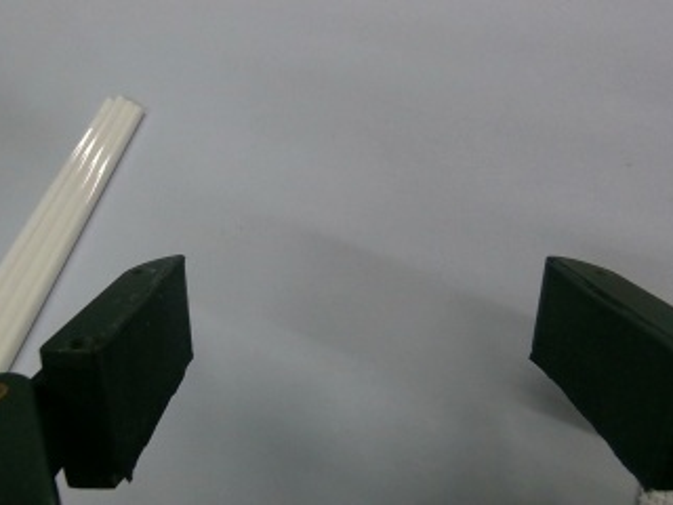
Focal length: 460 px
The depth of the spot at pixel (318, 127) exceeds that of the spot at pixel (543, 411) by 3.6 centimetres.
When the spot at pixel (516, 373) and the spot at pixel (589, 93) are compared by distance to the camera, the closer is the spot at pixel (516, 373).
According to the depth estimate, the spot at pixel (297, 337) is 12.5 centimetres from the camera.
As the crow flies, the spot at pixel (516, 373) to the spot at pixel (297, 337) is 5.6 centimetres.
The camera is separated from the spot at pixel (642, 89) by 13.2 centimetres.
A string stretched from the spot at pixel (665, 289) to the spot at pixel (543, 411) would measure 4.3 centimetres.
